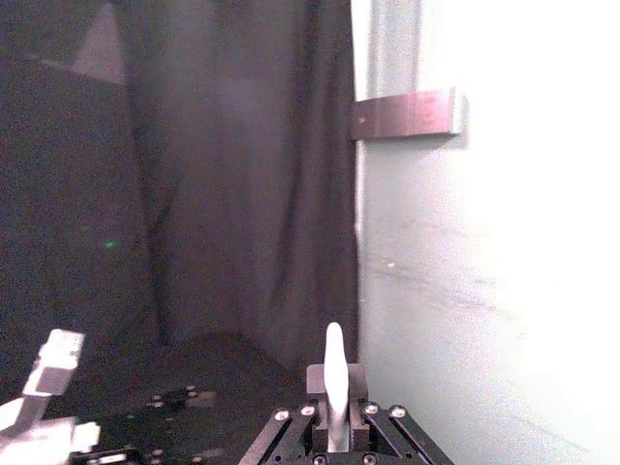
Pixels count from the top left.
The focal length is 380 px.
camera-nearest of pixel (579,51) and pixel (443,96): Pixel (579,51).
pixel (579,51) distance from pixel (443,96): 22 centimetres.
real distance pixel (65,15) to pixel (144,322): 62 centimetres.
